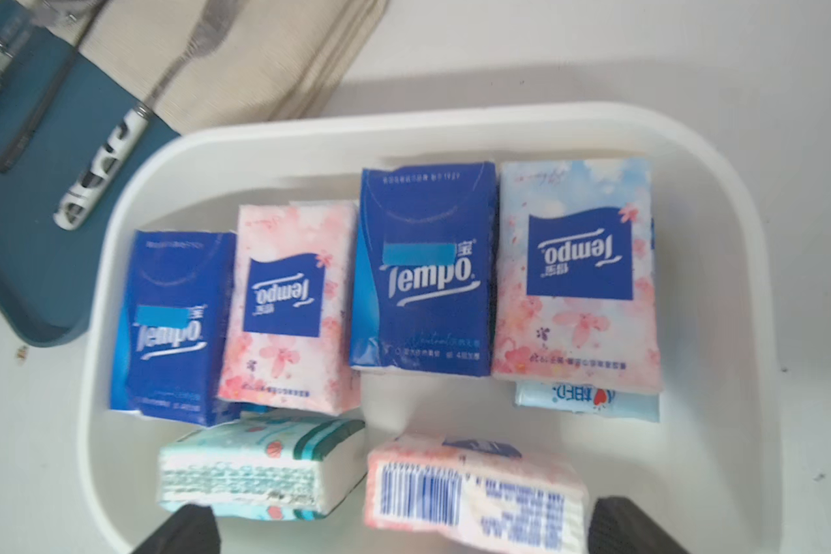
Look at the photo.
(1) What is the projected distance from the fingertips to the pocket tissues at (x=421, y=271) along the approach direction?
a) 0.124 m
b) 0.080 m
Solution: b
(2) What forward advance puts the fingertips level with the storage box at (x=393, y=124)?
a) 0.104 m
b) 0.221 m
Solution: a
(3) Tell me how to nudge the arm so it's aiming right at the storage box at (x=393, y=124).
a) right: 0.005 m, down: 0.058 m
b) right: 0.005 m, up: 0.058 m
Solution: b
(4) How far must the end effector travel sideways and vertically to aim directly at the pocket tissues at (x=421, y=271)?
Solution: right: 0.015 m, up: 0.014 m
